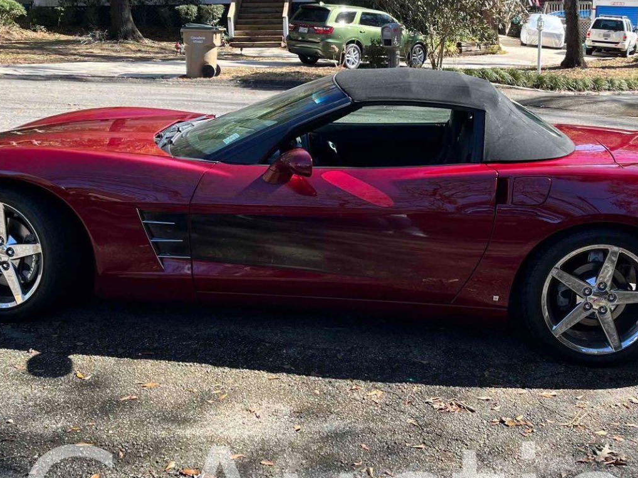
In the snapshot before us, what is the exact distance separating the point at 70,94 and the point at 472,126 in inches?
450

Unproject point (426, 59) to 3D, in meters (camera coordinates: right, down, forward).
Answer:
(2.96, -4.96, 23.62)

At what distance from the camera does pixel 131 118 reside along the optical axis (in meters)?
5.35

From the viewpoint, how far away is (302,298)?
14.0ft

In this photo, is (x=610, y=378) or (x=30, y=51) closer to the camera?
(x=610, y=378)

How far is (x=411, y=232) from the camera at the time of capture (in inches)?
162

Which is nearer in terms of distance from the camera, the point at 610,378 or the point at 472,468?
the point at 472,468

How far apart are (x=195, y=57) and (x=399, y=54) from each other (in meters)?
5.69

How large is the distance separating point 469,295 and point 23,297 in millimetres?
2167

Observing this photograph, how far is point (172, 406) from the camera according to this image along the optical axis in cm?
374

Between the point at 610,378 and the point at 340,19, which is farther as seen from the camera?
the point at 340,19

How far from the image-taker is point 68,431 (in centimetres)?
352

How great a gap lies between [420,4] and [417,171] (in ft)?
50.2

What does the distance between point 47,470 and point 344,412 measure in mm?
1204

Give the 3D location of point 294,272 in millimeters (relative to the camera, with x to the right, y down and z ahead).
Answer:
(-116, 159, 4186)

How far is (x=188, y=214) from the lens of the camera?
4.18 m

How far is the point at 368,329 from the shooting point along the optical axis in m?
4.58

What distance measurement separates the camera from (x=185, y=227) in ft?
13.8

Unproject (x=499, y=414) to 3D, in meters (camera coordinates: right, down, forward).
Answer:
(0.78, 0.76, 3.79)

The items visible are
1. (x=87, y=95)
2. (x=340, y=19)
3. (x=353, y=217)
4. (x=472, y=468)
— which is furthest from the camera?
(x=340, y=19)

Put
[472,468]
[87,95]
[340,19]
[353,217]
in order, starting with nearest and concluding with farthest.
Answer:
[472,468], [353,217], [87,95], [340,19]

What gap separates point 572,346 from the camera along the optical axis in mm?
4201

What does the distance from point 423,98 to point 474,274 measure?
0.93m
